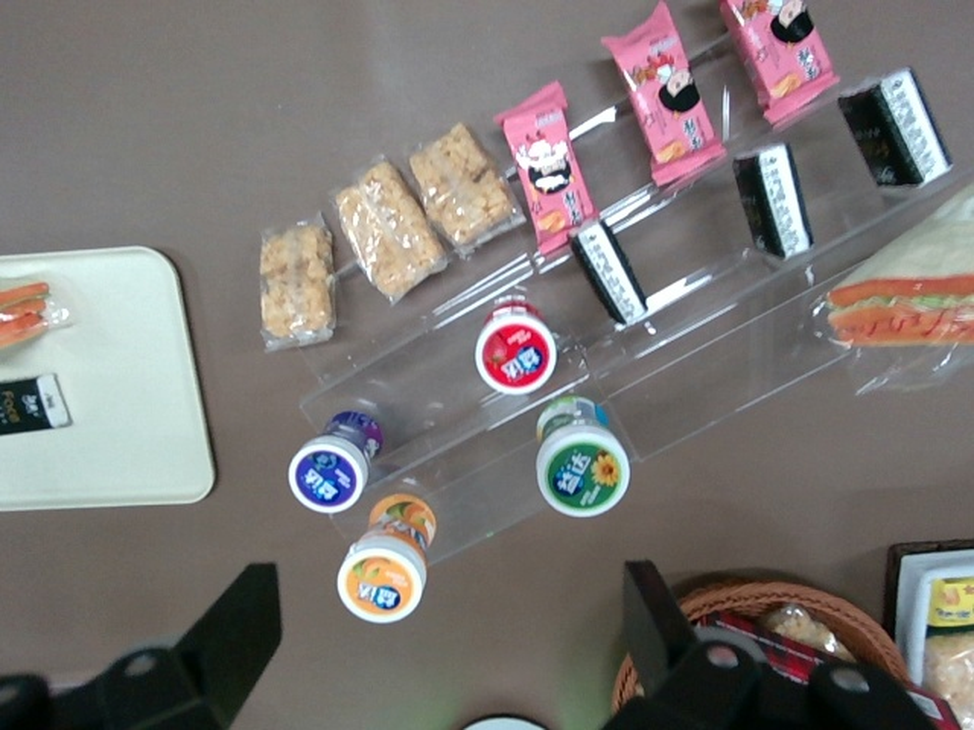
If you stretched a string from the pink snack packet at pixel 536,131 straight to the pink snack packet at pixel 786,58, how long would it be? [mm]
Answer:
195 mm
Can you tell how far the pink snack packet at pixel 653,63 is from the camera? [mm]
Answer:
442 mm
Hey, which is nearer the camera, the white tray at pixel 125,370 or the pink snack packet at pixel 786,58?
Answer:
the pink snack packet
